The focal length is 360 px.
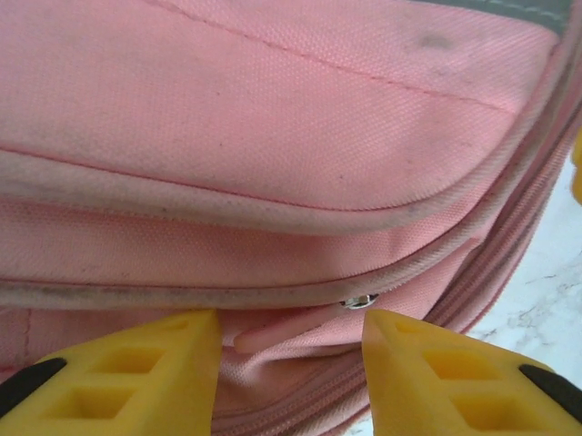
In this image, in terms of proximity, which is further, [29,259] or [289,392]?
[289,392]

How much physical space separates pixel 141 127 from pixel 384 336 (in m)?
0.069

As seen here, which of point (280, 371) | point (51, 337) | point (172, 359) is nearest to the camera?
point (172, 359)

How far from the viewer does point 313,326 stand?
9.8cm

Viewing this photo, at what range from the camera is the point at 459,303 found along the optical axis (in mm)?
126

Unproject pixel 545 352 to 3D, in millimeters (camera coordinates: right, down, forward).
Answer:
(164, 87, 223)

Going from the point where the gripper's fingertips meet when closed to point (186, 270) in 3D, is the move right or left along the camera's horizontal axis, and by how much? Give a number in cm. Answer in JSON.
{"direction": "left", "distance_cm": 2.5}

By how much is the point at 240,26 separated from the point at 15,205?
61 mm

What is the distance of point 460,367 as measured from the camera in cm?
7.2

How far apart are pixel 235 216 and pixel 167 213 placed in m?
0.014

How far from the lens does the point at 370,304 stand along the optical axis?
104 millimetres

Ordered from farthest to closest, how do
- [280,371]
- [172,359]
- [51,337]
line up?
[280,371], [51,337], [172,359]

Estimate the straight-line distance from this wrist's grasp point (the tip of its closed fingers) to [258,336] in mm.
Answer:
9

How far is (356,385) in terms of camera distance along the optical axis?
0.369ft

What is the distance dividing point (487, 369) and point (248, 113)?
71 mm

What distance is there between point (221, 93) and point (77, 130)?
30 mm

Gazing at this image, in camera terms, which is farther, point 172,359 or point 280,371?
point 280,371

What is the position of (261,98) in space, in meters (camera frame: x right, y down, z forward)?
(-0.006, -0.027, 0.081)

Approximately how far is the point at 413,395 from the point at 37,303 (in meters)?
0.077

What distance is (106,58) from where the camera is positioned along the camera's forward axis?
2.87 inches

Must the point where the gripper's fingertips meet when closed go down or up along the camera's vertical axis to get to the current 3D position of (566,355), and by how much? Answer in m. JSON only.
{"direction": "down", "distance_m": 0.062}

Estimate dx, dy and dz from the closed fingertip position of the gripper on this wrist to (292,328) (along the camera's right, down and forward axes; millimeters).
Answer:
(0, 0, 1)

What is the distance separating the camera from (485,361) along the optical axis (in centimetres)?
6.6

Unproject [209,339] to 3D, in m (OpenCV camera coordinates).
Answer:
(-0.019, 0.029, 0.085)

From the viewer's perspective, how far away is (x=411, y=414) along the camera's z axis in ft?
0.206

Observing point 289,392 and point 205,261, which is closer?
point 205,261

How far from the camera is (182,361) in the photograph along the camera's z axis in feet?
0.220
